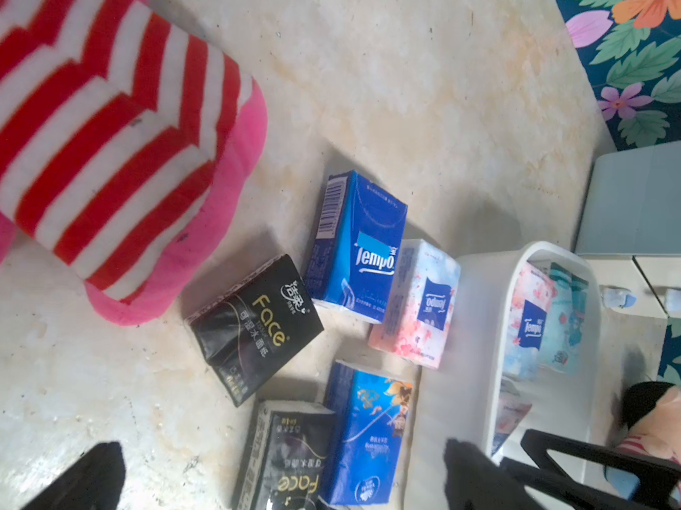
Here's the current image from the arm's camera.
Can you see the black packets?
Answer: yes
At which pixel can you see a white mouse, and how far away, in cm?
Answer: I can't tell, because I don't see any white mouse.
